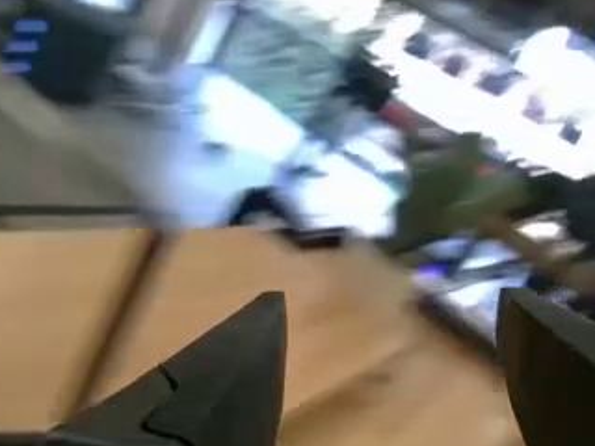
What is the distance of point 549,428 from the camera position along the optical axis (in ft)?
0.275

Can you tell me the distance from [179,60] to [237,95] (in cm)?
41.0

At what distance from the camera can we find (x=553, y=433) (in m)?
0.082

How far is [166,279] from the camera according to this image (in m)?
0.427

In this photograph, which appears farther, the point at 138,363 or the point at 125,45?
the point at 125,45

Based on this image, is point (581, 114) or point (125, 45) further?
point (125, 45)

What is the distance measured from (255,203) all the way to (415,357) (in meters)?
0.286

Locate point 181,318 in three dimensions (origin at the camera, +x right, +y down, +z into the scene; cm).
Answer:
(-7.4, 6.1, 39.1)

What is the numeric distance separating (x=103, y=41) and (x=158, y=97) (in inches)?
21.15

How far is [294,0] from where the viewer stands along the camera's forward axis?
3388 millimetres

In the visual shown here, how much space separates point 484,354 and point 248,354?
721 mm

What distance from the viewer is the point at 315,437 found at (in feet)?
1.400

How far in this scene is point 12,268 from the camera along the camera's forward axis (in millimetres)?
352

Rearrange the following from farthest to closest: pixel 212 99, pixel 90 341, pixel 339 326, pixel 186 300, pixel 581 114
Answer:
pixel 212 99, pixel 581 114, pixel 339 326, pixel 186 300, pixel 90 341

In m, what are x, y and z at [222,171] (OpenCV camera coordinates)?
(-0.378, -0.261, 3.094)

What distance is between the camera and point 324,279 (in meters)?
0.573

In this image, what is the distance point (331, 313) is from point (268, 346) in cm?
43.3

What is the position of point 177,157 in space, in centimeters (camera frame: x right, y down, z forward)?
(-59.1, -32.9, 303.4)

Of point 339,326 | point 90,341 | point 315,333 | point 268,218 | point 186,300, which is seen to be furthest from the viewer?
point 268,218

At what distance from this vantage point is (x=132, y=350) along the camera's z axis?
13.38 inches

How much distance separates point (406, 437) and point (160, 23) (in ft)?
10.993

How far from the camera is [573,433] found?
0.077 m

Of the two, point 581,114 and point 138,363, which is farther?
point 581,114
